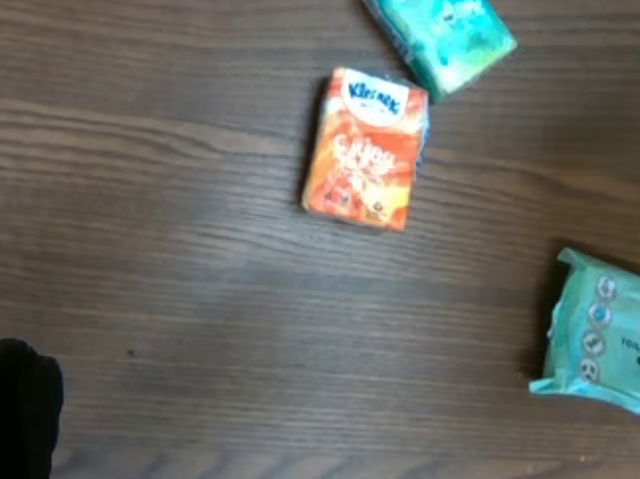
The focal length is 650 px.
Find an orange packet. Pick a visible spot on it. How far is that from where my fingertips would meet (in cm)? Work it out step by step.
Where the fingertips would meet: pixel (349, 382), depth: about 9.5 cm
Orange packet: pixel (373, 125), depth: about 31.9 cm
Forward = object depth - fingertip depth = 31.9 - 9.5 = 22.4 cm
Right of the fingertips: about 1.0 cm
Down from the fingertips: about -4.8 cm
Total distance = sqrt(forward^2 + right^2 + down^2) = sqrt(22.4^2 + 1.0^2 + (-4.8)^2) = 22.9 cm
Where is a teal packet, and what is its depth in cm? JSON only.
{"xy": [627, 323], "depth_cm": 34.4}
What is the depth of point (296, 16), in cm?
35.0
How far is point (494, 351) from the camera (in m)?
0.350
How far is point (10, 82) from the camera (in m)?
0.313
